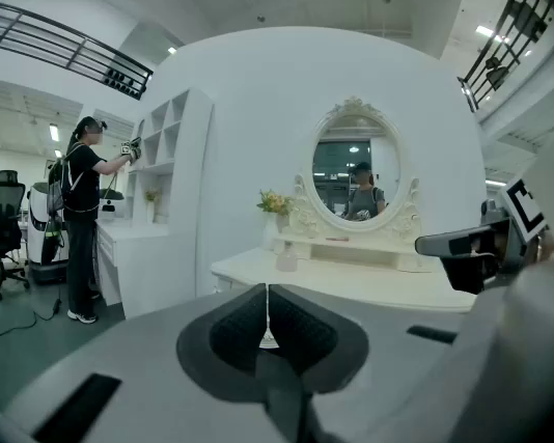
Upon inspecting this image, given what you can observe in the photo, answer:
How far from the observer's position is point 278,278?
47.5 cm

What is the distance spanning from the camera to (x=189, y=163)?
38.45 inches

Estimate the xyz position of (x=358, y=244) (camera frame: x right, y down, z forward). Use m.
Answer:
(0.370, 0.106, 0.678)

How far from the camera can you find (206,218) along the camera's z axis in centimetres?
108.2

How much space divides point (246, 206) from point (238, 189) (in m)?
0.14

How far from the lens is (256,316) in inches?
3.54

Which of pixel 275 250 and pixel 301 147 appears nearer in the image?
pixel 275 250

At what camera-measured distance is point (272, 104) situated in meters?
0.89

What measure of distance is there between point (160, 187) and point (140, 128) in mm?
741

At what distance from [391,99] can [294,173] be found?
2.347 ft

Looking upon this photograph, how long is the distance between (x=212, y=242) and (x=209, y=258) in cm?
13.2

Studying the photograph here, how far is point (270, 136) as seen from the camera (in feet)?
2.95

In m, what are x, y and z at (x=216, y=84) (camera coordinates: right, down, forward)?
(-0.538, -1.258, 1.068)

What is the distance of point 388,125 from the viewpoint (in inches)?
24.68

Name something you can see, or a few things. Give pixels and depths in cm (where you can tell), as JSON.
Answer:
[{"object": "dressing table", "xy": [366, 281], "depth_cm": 47.6}, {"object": "container", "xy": [287, 255], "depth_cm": 54.4}, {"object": "vase", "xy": [271, 221], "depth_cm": 82.3}, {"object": "mirror", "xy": [356, 174]}]

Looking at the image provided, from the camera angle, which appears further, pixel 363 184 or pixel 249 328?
pixel 363 184

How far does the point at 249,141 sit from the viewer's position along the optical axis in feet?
3.12

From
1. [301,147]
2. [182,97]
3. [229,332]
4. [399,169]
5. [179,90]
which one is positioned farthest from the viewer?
[179,90]
